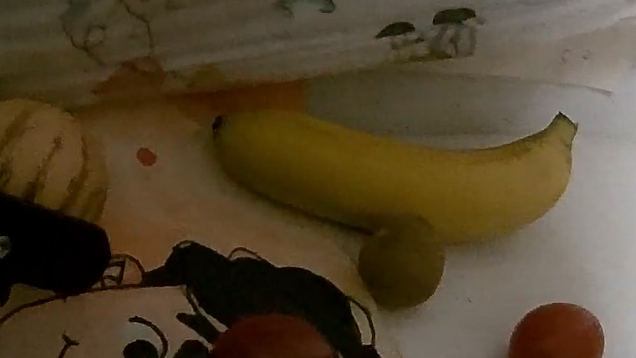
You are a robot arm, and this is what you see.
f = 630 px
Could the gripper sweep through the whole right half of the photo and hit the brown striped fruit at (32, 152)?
no
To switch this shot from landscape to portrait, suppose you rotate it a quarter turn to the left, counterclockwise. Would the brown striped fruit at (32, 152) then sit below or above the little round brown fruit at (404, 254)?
below
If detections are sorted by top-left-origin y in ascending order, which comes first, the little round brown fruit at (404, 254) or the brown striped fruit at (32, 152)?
the brown striped fruit
